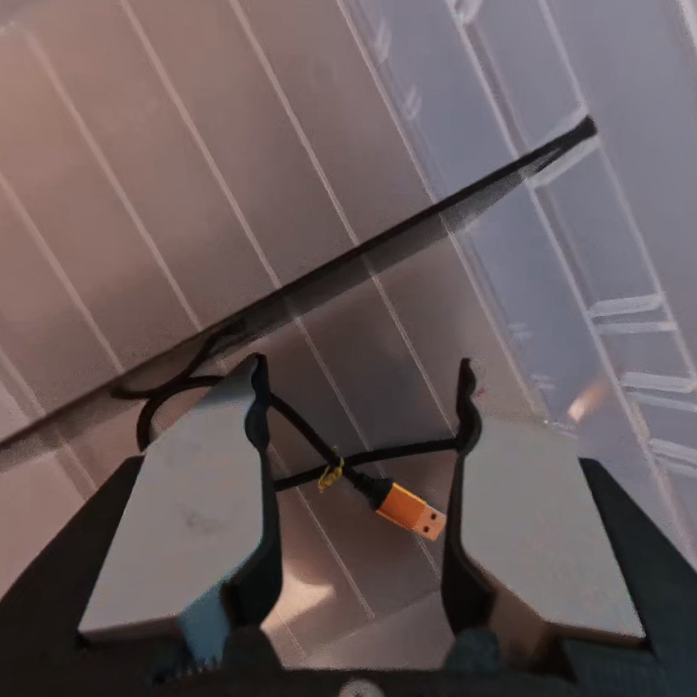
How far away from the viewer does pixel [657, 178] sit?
0.094 meters.
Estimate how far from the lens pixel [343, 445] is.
0.179 meters.
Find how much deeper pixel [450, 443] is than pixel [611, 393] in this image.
0.037 meters.
